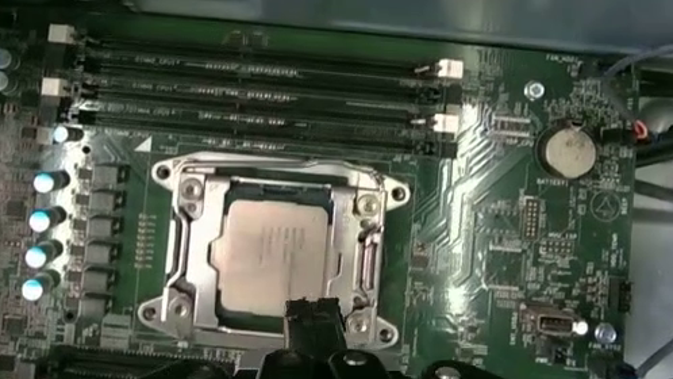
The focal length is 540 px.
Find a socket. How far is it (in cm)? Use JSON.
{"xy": [188, 248], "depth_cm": 20.9}
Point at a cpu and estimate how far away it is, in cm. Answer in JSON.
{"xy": [279, 248], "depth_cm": 20.5}
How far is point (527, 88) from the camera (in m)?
0.22
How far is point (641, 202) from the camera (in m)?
0.23
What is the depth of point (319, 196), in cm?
21.0
